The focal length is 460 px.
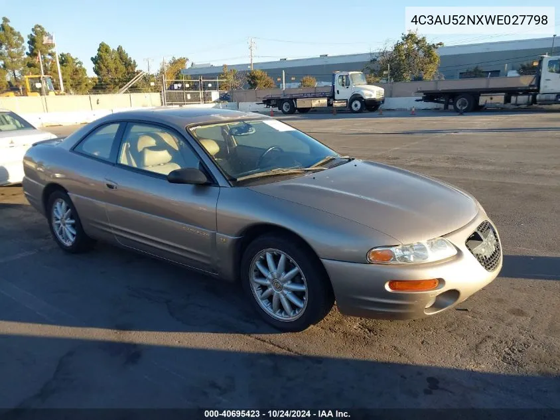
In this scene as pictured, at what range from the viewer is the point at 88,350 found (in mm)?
3216

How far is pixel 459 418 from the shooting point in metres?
2.46

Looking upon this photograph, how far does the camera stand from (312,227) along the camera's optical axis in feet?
10.0

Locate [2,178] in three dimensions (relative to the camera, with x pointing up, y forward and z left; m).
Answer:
(0.50, 7.45, 4.47)

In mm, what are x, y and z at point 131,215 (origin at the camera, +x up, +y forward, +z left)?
(-53, 4122, 1325)

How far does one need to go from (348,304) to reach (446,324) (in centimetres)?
89

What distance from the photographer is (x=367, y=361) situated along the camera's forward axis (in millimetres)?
2994

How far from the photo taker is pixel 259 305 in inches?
137

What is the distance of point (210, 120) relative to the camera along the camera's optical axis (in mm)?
4243

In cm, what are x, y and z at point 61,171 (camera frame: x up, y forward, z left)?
(41, 486, 230)

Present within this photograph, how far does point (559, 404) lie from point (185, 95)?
40652 mm

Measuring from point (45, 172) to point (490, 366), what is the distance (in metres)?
4.68

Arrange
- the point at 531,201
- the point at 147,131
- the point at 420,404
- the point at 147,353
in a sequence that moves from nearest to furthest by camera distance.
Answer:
the point at 420,404
the point at 147,353
the point at 147,131
the point at 531,201

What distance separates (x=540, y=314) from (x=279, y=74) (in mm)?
79976

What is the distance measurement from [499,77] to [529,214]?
1223 inches

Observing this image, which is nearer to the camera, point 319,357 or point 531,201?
point 319,357

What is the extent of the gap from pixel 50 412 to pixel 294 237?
1794 mm

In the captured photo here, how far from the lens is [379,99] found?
101ft

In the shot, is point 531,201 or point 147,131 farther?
point 531,201

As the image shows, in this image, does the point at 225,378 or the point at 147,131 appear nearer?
the point at 225,378

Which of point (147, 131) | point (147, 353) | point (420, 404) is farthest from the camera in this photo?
point (147, 131)

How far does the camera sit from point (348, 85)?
3122 cm

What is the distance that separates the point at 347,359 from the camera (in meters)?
3.02
